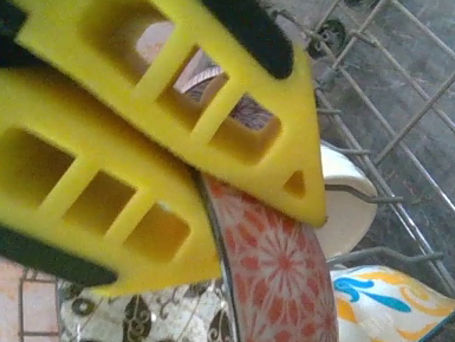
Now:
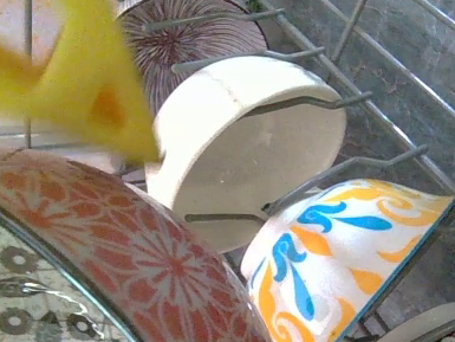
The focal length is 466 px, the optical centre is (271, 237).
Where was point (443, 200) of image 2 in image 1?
[453, 301]
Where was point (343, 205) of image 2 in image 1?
[371, 283]
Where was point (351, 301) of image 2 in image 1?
out of view
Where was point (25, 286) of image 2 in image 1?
hidden
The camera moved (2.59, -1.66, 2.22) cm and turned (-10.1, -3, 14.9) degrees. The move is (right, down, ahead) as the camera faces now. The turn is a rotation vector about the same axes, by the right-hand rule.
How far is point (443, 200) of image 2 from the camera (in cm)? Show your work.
In image 1: (453, 301)
Lens distortion: small
Corrected for the turn = (453, 301) rotated by (10.1, 3, -14.9) degrees = (482, 167)
Shift in x = 482 - 443 = 39 px
Pixels from centre = 482 - 271 = 211 px
Depth = (focal length × move right - pixels from centre × move ahead) / shift = (466 × 2.59 - 211 × 2.22) / 39 = (1206.94 - 468.42) / 39 = 738.52 / 39 = 18.9 cm
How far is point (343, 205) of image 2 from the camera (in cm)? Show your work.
In image 1: (371, 283)
Lens distortion: small
Corrected for the turn = (371, 283) rotated by (10.1, 3, -14.9) degrees = (395, 171)
Shift in x = 395 - 343 = 52 px
Pixels from centre = 395 - 271 = 124 px
Depth = (focal length × move right - pixels from centre × move ahead) / shift = (466 × 2.59 - 124 × 2.22) / 52 = (1206.94 - 275.28) / 52 = 931.66 / 52 = 17.9 cm
